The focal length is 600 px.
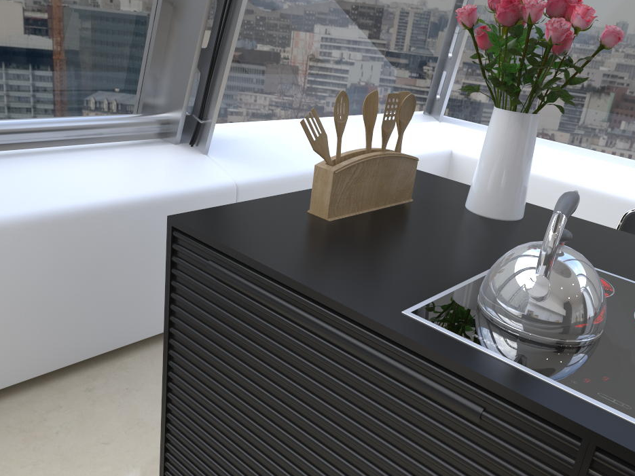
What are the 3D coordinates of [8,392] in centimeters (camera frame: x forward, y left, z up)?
(205, 104, -52)

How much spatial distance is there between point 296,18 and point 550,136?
72.4 inches

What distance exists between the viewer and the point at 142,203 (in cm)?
215

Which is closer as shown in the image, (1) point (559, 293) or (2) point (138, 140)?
(1) point (559, 293)

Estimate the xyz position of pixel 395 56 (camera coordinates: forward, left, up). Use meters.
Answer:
(3.62, -0.47, 1.10)

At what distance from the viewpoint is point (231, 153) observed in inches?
104

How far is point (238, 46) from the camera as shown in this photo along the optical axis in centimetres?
274

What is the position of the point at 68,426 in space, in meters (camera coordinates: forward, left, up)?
(1.92, 0.79, -0.60)

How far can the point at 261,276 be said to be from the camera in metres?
1.18

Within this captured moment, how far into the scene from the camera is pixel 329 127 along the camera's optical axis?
3334 millimetres

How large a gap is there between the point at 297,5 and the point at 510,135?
1641 mm

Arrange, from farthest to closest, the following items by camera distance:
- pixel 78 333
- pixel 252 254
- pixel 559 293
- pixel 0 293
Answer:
pixel 78 333
pixel 0 293
pixel 252 254
pixel 559 293

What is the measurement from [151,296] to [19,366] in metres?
0.51

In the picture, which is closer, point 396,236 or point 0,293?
point 396,236

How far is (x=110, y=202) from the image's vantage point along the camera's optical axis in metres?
2.06

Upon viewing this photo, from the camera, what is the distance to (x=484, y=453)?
906 mm

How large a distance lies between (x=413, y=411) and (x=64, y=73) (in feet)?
6.21

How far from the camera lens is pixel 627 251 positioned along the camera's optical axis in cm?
150

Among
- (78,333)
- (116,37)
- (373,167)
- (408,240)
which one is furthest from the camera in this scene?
(116,37)

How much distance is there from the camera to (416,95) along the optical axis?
4057 millimetres

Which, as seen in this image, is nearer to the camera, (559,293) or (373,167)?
(559,293)

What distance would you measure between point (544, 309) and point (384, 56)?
282 cm

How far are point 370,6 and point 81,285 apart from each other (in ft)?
6.89
